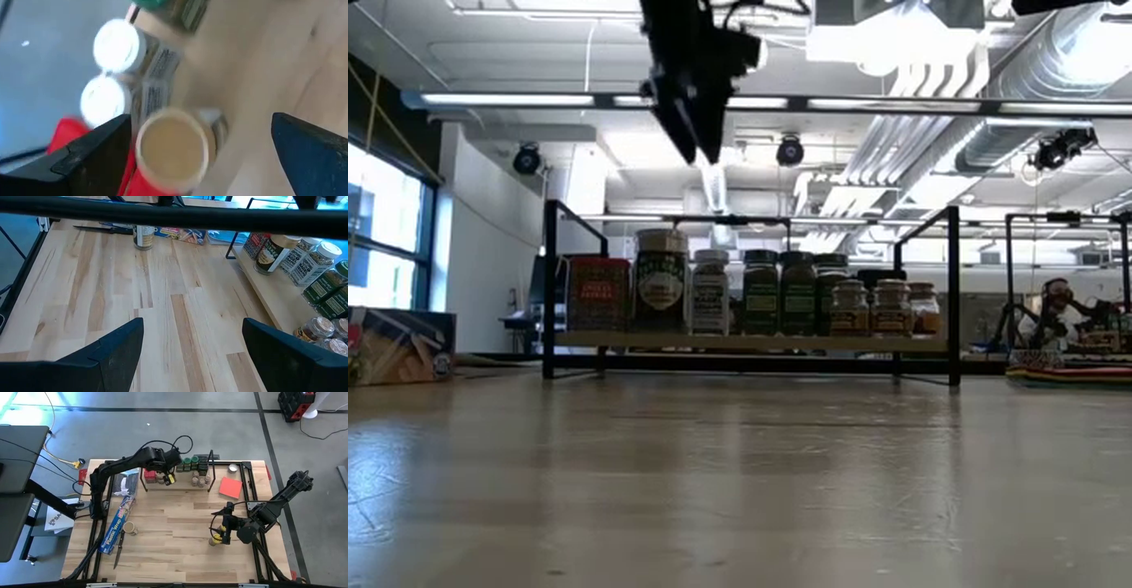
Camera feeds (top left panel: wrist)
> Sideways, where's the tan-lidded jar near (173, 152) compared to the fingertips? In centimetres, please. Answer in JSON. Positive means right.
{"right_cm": -1.2}
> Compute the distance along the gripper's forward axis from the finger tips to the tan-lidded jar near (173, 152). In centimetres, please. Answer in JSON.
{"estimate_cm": 5.9}
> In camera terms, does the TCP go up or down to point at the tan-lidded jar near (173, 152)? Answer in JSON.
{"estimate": "down"}
